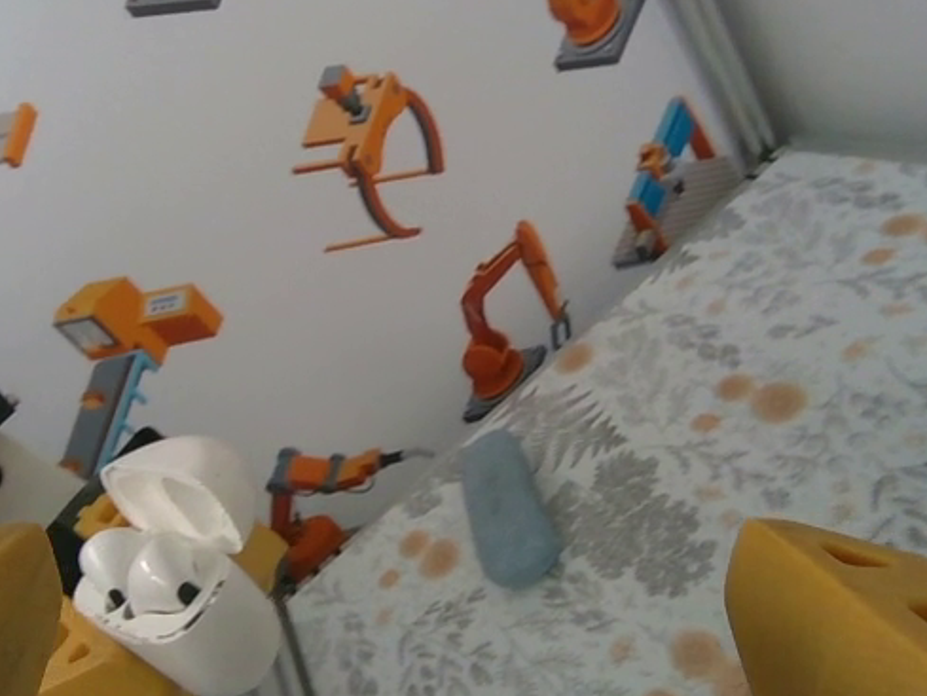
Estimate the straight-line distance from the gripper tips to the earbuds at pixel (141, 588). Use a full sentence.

Measured at the fingertips, my distance to the earbuds at pixel (141, 588) is 2.9 inches.

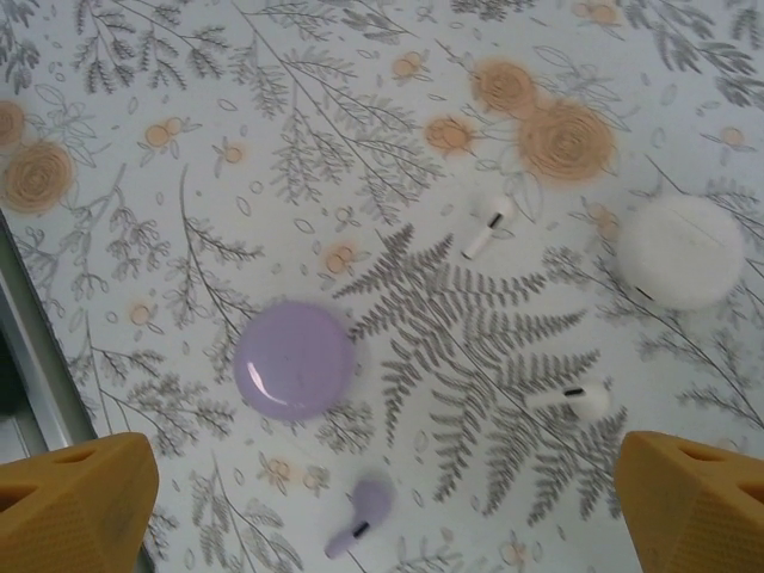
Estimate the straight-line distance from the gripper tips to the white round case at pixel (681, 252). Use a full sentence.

Measured at the fingertips, my distance to the white round case at pixel (681, 252) is 6.4 inches.

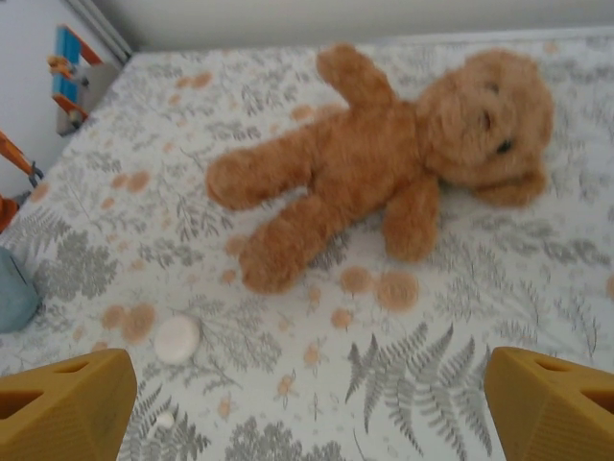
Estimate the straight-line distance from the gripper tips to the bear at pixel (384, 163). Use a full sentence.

Measured at the fingertips, my distance to the bear at pixel (384, 163) is 10.5 inches.

